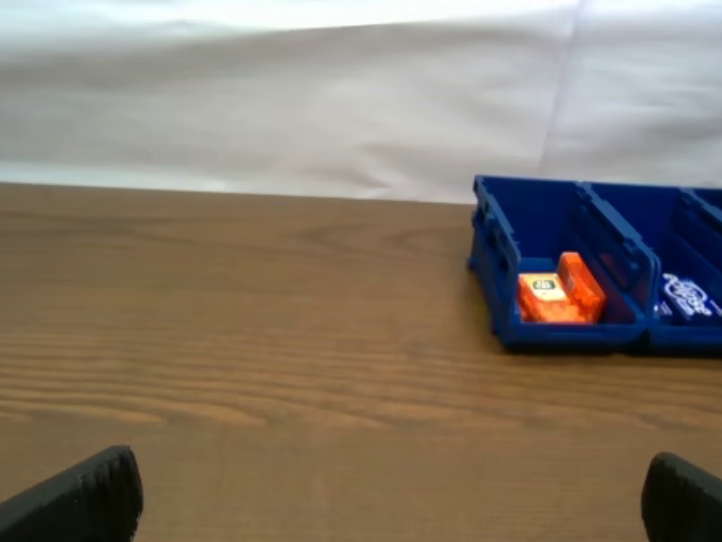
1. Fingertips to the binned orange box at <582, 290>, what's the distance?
Close to 13.3 in.
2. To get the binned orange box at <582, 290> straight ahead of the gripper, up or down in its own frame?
You'd move down.
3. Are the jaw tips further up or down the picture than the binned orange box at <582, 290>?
The jaw tips are further down in the picture.
